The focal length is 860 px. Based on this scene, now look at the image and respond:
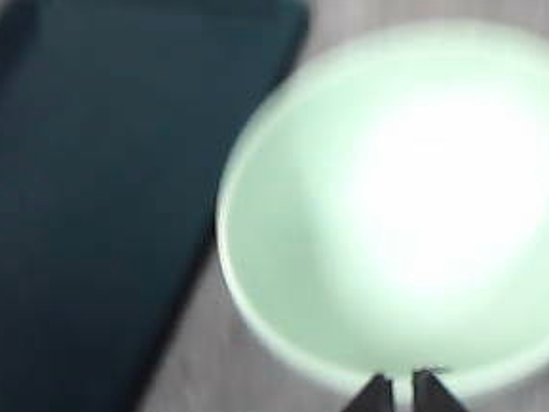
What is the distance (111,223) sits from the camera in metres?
0.361

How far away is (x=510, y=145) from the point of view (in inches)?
12.27

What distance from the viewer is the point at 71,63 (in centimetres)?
41.9

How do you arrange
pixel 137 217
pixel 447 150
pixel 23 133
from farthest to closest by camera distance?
1. pixel 23 133
2. pixel 137 217
3. pixel 447 150

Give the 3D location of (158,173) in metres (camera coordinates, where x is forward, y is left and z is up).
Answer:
(0.369, 0.048, 0.014)

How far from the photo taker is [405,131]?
1.089 feet

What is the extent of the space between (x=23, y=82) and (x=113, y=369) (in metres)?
0.160

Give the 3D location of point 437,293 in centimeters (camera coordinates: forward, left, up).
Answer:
(31.0, -6.0, -3.2)

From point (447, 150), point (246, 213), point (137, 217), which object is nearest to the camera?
point (246, 213)

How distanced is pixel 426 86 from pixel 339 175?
48 millimetres

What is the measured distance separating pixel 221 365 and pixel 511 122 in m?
0.139

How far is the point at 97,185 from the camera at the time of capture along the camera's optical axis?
374mm

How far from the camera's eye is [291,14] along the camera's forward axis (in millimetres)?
392

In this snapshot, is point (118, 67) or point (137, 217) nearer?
point (137, 217)

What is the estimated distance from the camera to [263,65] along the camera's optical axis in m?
0.383

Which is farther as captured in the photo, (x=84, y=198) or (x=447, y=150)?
(x=84, y=198)

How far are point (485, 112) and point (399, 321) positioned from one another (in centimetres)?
8.4

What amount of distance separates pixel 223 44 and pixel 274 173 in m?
0.112

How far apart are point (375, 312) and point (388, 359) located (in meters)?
0.020

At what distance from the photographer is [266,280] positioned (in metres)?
0.291

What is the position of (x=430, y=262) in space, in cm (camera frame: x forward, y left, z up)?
(31.9, -5.8, -2.2)

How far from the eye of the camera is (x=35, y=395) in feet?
1.080

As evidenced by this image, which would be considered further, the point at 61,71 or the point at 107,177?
the point at 61,71
